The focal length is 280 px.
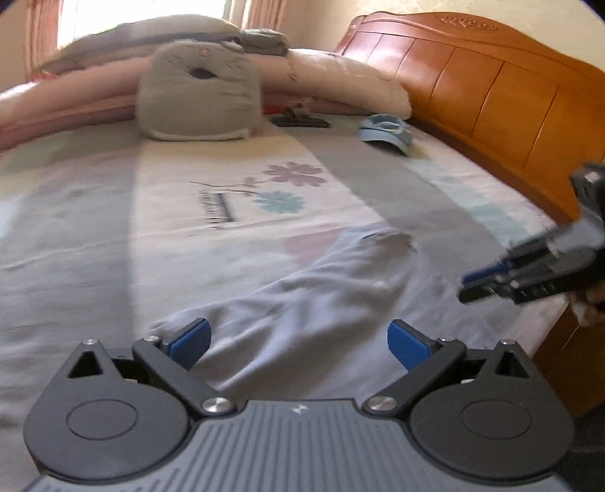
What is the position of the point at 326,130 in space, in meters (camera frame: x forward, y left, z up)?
(0.736, -0.074, 0.353)

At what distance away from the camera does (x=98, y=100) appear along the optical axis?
1.821 ft

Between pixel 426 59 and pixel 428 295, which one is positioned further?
pixel 426 59

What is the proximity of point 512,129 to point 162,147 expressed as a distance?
1.106m

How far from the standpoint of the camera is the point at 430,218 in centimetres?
44.8

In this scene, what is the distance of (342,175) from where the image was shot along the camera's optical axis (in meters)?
0.517

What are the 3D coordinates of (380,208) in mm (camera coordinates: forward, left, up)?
(441, -130, 76)

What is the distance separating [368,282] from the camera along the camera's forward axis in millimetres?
286

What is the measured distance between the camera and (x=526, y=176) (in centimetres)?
71.8

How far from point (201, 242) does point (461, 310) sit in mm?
313

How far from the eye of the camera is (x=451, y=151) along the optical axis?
0.907 meters

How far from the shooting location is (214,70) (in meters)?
0.570

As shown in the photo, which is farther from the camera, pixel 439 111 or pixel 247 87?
pixel 439 111

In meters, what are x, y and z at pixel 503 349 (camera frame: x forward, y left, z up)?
(0.079, -0.074, -0.034)

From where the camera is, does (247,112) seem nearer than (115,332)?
No

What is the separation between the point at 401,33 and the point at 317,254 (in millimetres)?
1504

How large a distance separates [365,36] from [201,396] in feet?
6.227

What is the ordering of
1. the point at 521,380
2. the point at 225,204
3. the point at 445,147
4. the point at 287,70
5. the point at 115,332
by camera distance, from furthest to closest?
the point at 445,147, the point at 287,70, the point at 225,204, the point at 115,332, the point at 521,380

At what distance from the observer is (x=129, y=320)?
21.1 cm

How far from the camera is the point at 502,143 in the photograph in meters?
0.785

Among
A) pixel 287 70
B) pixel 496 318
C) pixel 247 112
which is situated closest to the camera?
pixel 496 318

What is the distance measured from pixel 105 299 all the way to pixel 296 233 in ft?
0.767

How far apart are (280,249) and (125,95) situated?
69.8 cm
